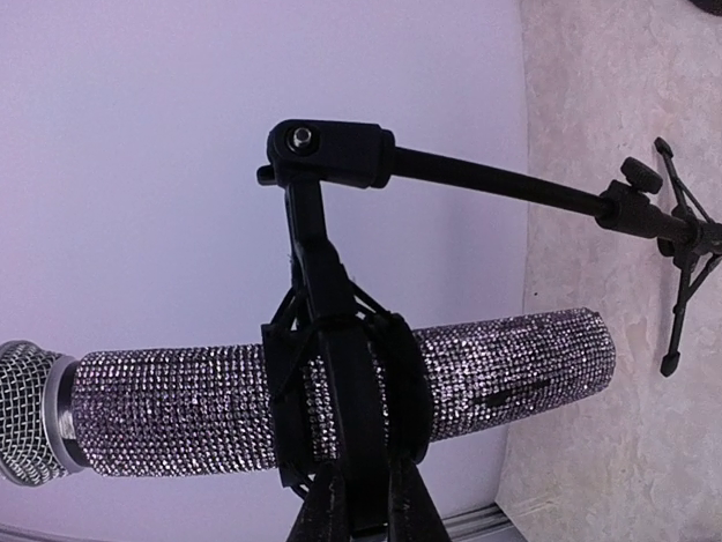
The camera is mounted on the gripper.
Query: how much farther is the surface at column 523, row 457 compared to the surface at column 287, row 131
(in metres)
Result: 0.36 m
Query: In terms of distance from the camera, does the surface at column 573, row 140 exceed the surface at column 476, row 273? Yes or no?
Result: no
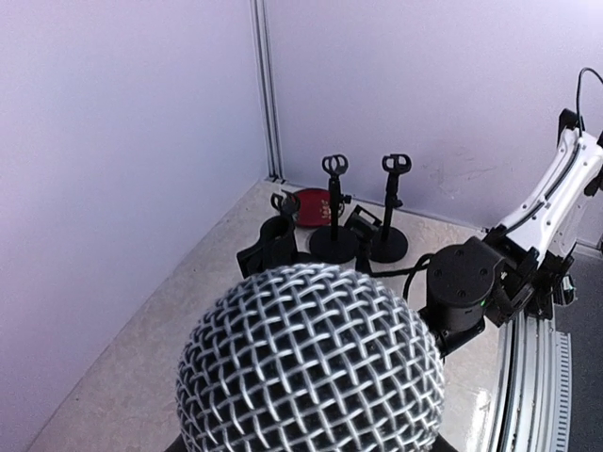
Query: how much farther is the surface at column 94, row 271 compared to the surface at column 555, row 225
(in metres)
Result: 0.23 m
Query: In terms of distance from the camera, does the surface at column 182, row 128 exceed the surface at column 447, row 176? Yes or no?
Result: no
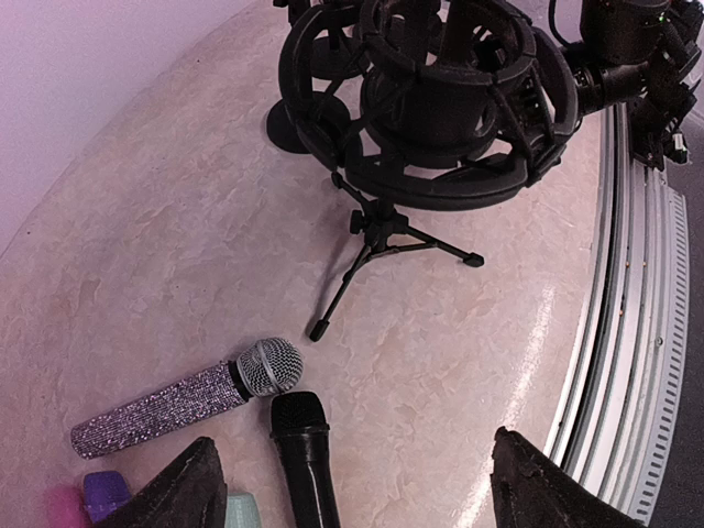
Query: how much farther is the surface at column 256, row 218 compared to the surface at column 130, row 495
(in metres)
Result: 0.15 m
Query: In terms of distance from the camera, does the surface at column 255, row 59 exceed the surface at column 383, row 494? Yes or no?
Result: yes
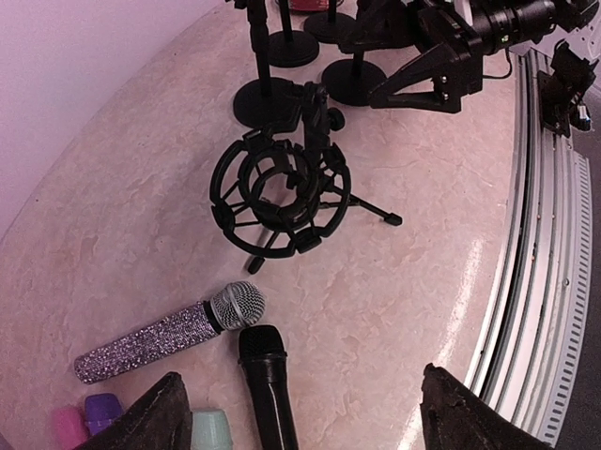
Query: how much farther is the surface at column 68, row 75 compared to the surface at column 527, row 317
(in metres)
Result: 0.07 m
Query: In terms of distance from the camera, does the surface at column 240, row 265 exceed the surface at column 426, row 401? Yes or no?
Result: yes
